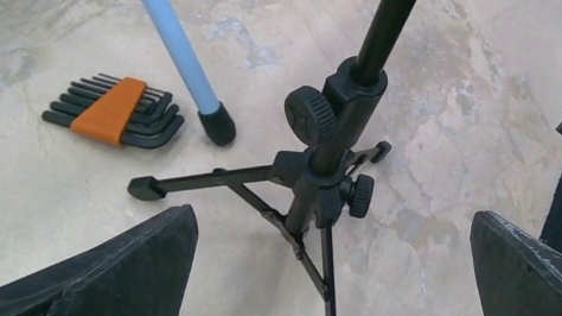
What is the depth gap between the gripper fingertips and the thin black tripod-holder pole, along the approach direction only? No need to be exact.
4 cm
